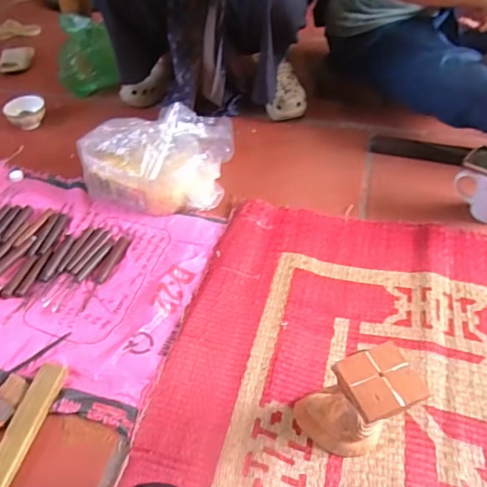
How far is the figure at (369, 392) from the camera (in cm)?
56.3
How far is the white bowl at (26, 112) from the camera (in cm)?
123.9
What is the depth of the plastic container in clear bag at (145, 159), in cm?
96.1
